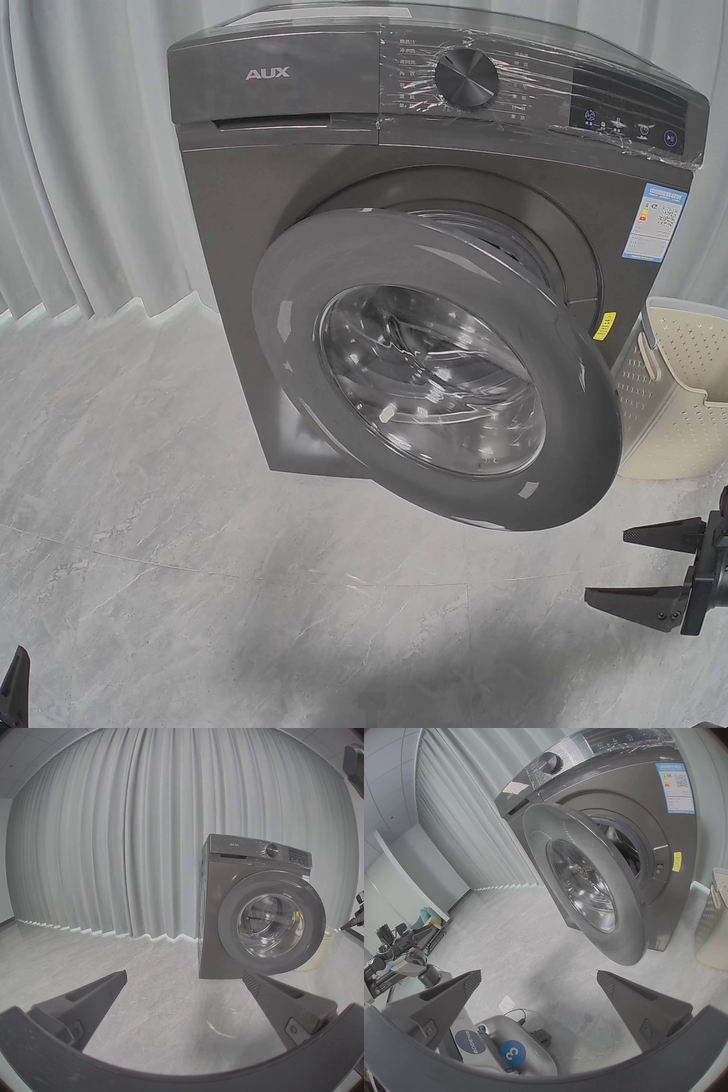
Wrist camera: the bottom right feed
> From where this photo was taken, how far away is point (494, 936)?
119.7 cm
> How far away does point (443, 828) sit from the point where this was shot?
154.4 cm
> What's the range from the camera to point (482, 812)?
99.8 cm
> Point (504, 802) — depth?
34.2 cm
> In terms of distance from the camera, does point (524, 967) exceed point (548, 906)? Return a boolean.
False
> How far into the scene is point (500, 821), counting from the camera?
99.1 cm
